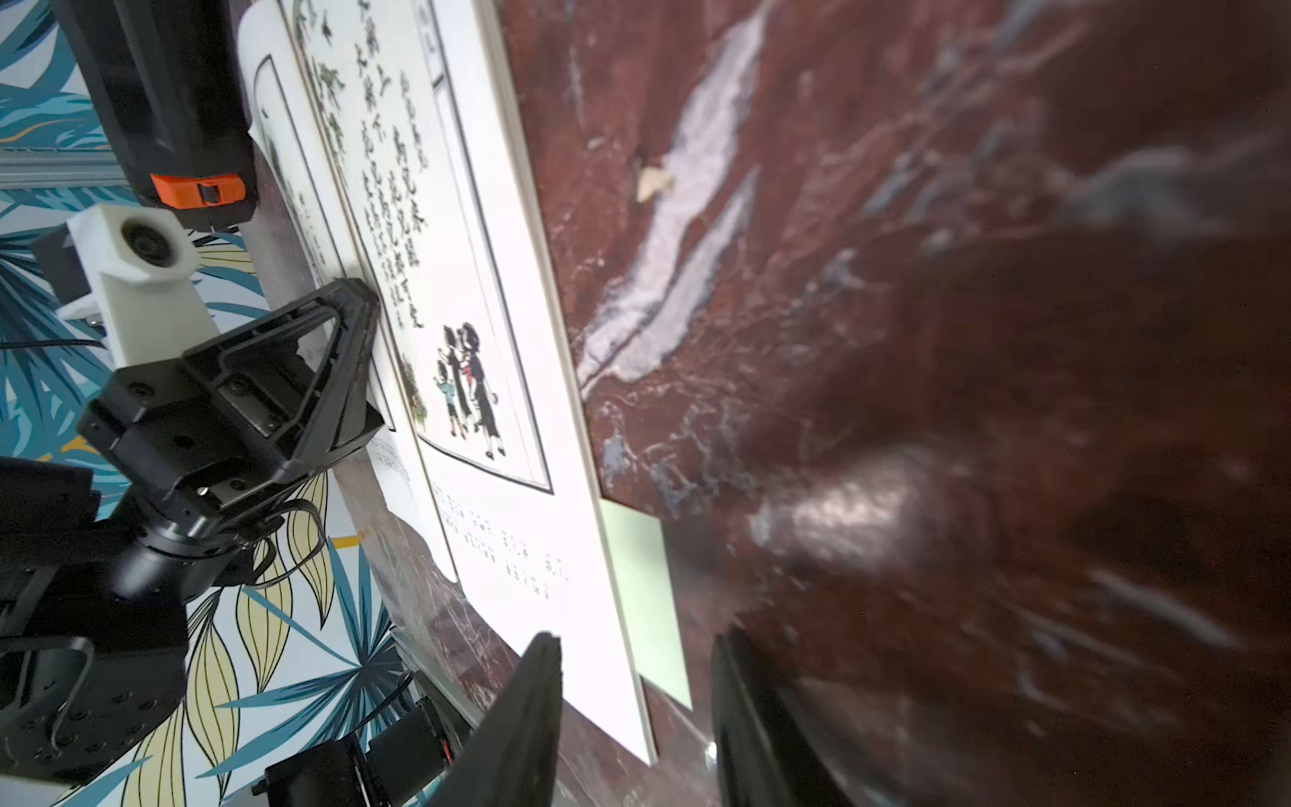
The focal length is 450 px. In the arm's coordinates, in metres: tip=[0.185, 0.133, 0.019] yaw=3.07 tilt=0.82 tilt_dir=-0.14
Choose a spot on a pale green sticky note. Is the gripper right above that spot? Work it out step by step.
Pale green sticky note: at (646, 600)
Where the gripper would land: (685, 614)
Gap right in the image ~ -0.014 m
Gap up in the image ~ -0.006 m, after correcting for the viewing angle (in raw pixels, the point is above the landing spot)
Image right, in the arm's axes = (cos(yaw), sin(yaw)) = (cos(3.07), sin(3.07)) = (-0.997, 0.072)
Image up, in the arm's axes = (-sin(yaw), cos(yaw)) = (-0.072, -0.997)
Move = gap right * image right + gap up * image up = -0.014 * (-0.997, 0.072) + (-0.006) * (-0.072, -0.997) = (0.014, 0.005) m
Goal = tip + move = (0.185, 0.133) + (0.014, 0.005) = (0.199, 0.138) m
Distance to move = sqrt(0.014**2 + 0.005**2) = 0.015 m
Lined up (within 0.02 m)? 0.015 < 0.02, so yes
